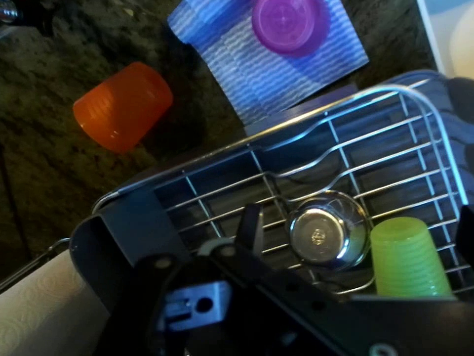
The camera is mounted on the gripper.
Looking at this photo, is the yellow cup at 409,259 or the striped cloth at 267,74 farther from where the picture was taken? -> The striped cloth
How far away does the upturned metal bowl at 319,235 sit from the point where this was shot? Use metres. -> 0.343 metres
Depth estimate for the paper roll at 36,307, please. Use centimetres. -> 42.4 centimetres
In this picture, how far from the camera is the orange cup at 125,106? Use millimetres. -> 384 millimetres
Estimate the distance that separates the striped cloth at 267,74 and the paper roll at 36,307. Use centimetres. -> 38.1 centimetres
